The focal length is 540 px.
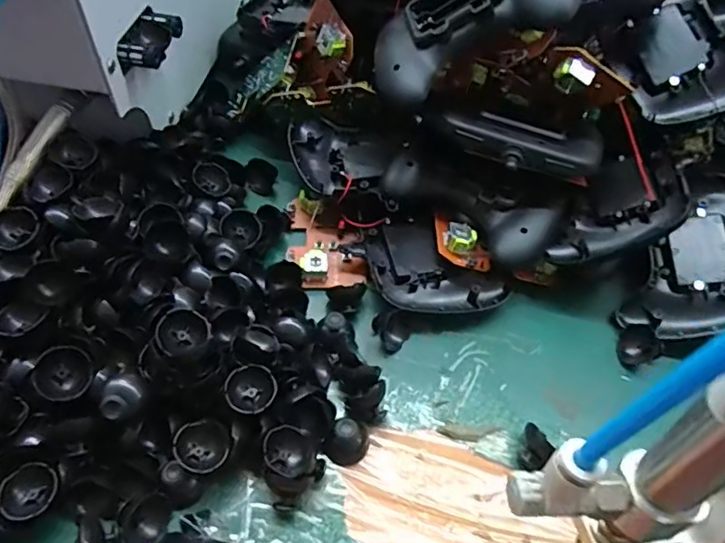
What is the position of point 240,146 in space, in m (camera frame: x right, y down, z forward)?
(-0.106, -0.108, 0.467)

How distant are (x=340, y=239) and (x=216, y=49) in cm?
24.1

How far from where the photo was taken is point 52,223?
322 millimetres

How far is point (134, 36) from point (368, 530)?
34.0cm

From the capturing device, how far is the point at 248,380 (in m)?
0.302

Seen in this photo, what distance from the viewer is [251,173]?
42.8 cm

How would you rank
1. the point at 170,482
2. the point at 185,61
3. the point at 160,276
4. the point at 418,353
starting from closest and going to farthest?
the point at 170,482
the point at 160,276
the point at 418,353
the point at 185,61

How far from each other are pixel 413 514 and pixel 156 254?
209 mm

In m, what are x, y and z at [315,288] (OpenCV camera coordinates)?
(-0.033, 0.012, 0.374)

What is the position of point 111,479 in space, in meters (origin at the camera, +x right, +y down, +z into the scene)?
(-0.131, 0.109, 0.277)

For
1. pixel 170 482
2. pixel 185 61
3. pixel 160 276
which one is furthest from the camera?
pixel 185 61

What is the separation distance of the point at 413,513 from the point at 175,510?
0.414ft

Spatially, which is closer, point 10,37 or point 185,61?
point 10,37

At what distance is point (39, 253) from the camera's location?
1.047ft

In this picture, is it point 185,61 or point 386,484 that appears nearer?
point 386,484

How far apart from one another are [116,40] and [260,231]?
15.0cm

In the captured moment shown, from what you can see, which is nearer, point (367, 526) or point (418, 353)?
point (367, 526)

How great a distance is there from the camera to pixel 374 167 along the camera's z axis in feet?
1.343

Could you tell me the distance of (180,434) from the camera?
0.918ft

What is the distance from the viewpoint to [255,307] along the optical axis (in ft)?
1.097

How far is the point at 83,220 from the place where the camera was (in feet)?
1.022

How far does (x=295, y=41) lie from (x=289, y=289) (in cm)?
20.6

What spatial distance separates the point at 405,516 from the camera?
29.2cm
